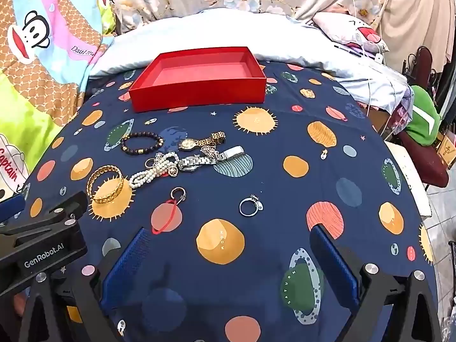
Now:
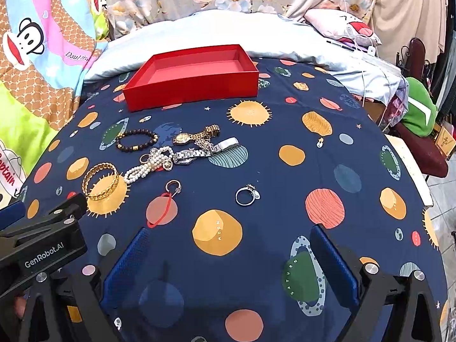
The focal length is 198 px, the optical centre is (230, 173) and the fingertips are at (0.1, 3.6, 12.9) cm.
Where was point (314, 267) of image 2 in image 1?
[311, 278]
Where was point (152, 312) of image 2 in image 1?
[154, 315]
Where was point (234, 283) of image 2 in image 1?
[235, 291]
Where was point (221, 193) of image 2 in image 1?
[225, 203]
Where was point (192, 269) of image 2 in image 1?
[195, 276]
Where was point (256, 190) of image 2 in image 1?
[259, 201]
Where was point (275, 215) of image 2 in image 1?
[276, 227]
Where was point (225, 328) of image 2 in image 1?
[224, 333]
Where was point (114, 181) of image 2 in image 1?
[119, 185]
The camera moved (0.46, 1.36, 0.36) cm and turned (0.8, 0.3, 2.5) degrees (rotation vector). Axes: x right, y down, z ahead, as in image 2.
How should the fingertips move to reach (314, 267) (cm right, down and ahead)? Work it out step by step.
Same point in image 1: (311, 278)
Lens distortion: too large to triangulate
Estimated depth ~ 15.2 cm
Right of the camera ~ 7.6 cm
Down from the camera ~ 8.5 cm
Offset = (right, down, depth) - fingertips = (7.6, 8.5, 15.2) - (0.1, 3.6, 12.9) = (7.5, 4.9, 2.3) cm
Between the fingers? no
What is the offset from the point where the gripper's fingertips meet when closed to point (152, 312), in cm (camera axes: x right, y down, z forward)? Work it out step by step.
Same point in image 1: (154, 315)
Lens distortion: too large to triangulate
Estimated depth ~ 12.9 cm
Right of the camera ~ -6.6 cm
Down from the camera ~ 11.9 cm
Offset = (right, down, depth) - fingertips = (-6.6, 11.9, 12.9) - (0.1, 3.6, 12.9) = (-6.7, 8.3, 0.0) cm
Between the fingers? no
